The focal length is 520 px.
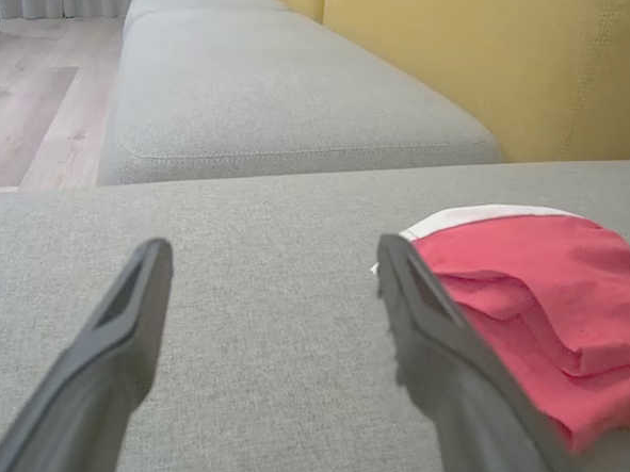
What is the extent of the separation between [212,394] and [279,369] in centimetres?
3.7

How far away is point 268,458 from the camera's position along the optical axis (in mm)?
237

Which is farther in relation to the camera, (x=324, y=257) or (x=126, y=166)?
(x=126, y=166)

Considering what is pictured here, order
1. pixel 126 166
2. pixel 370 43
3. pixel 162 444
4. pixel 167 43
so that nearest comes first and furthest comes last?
pixel 162 444, pixel 126 166, pixel 167 43, pixel 370 43

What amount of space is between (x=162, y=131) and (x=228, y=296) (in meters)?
0.409

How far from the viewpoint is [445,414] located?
0.076 metres

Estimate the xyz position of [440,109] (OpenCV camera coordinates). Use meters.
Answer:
(0.195, -0.199, 0.824)

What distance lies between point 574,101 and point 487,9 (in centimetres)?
23.1

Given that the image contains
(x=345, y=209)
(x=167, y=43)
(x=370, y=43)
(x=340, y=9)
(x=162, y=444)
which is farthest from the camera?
(x=340, y=9)

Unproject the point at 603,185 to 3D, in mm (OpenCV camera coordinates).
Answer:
(274, -48, 515)

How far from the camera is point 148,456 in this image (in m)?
0.230

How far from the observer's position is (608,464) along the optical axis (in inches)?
9.91

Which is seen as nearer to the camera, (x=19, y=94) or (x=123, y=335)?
(x=123, y=335)

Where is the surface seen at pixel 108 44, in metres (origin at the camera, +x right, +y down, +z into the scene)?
(-1.085, -1.009, 2.607)

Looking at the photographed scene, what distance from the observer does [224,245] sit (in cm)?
37.3

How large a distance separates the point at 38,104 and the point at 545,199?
177.5 cm

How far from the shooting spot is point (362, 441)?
9.75 inches

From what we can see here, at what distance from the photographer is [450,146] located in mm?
740

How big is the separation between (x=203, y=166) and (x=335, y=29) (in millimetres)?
1035

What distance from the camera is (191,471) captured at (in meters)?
0.228

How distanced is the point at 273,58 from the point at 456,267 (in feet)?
2.525

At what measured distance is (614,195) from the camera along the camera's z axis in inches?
19.50

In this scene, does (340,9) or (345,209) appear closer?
(345,209)
